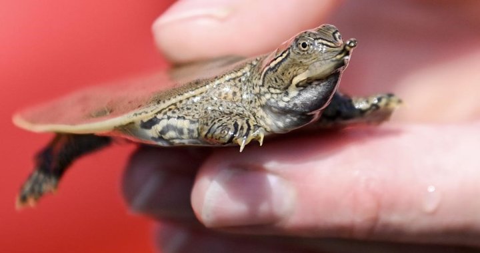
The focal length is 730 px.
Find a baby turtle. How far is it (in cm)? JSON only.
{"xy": [205, 105], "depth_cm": 8.9}
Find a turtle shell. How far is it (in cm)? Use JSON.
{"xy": [119, 101], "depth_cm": 9.7}
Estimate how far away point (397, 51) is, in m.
0.138
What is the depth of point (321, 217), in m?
0.096
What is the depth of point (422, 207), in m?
0.094
